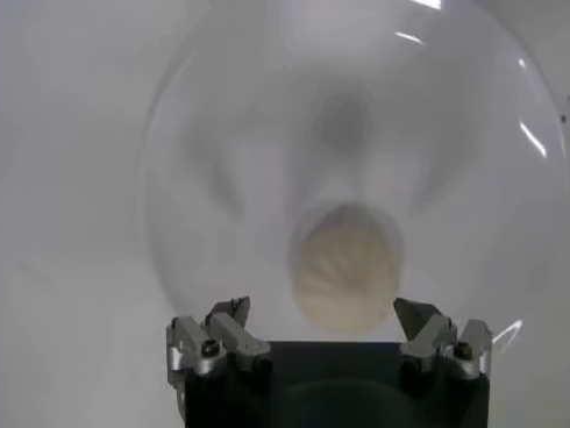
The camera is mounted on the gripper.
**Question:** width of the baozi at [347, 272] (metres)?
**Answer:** 0.091

